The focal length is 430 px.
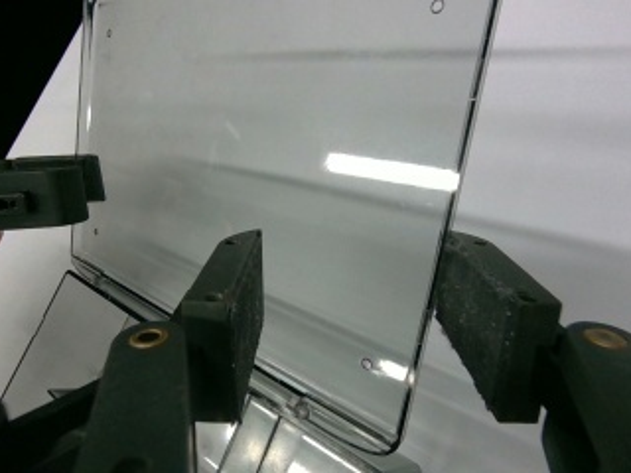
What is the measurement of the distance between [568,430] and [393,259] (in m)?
0.111

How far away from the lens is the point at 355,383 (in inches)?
6.52

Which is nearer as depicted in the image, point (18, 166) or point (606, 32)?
point (606, 32)

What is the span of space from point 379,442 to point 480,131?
0.126 meters

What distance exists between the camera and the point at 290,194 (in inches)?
8.27

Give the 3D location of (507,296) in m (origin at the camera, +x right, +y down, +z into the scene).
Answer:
(0.032, 0.010, 0.072)

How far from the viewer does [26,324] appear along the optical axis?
0.297 m

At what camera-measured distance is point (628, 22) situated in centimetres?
15.9

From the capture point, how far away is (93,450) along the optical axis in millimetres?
47

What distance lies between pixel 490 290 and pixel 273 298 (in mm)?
135

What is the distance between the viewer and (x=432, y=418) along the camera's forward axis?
14.6 cm

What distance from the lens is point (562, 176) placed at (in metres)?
0.152

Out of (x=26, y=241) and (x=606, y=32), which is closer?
(x=606, y=32)

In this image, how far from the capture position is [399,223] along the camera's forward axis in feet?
0.575

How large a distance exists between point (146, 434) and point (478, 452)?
0.122 metres

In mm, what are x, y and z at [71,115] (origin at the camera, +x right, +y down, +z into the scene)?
(-214, -107, 374)

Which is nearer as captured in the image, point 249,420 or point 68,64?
point 249,420
